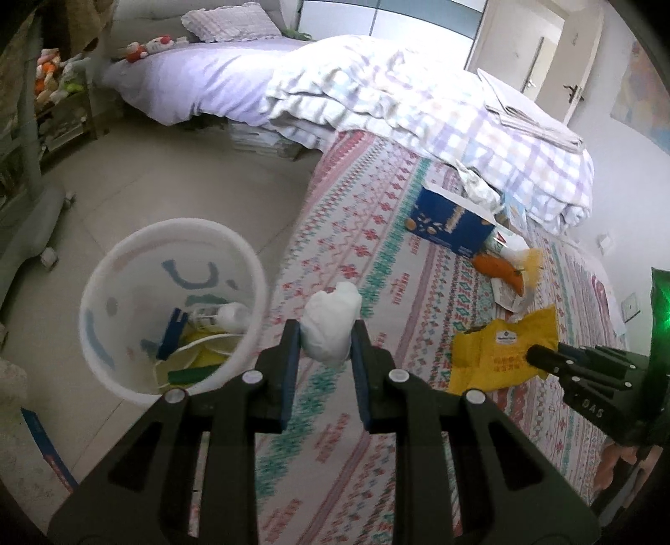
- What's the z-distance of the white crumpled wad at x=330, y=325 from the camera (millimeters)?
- Approximately 113 mm
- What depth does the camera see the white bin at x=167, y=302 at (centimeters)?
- Approximately 28.8 cm
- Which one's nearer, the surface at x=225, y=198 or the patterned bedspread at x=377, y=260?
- The patterned bedspread at x=377, y=260
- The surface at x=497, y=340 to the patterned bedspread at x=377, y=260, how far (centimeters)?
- Approximately 13.7 cm
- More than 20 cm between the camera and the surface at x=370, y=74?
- Yes
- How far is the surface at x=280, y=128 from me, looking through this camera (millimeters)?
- Approximately 512 mm
